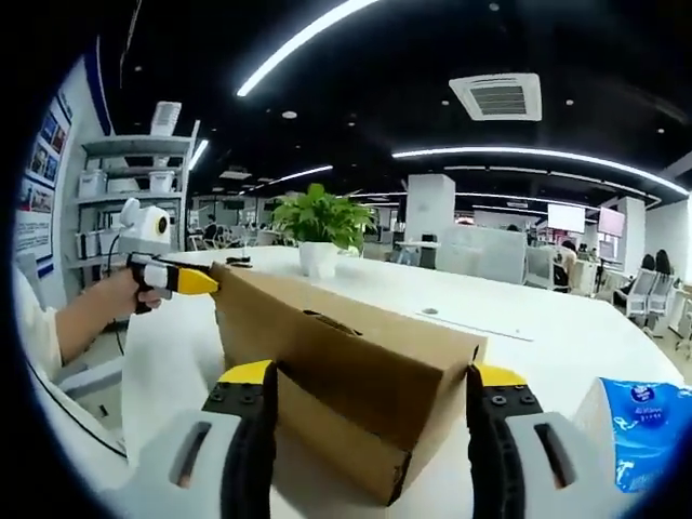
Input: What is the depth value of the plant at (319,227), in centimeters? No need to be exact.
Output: about 74cm
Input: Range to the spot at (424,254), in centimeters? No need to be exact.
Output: about 430cm
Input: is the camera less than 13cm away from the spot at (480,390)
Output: yes
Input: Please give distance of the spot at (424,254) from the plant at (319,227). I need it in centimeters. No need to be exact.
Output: about 379cm
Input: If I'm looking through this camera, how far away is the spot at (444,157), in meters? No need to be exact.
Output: about 4.15m
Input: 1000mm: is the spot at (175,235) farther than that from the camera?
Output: yes
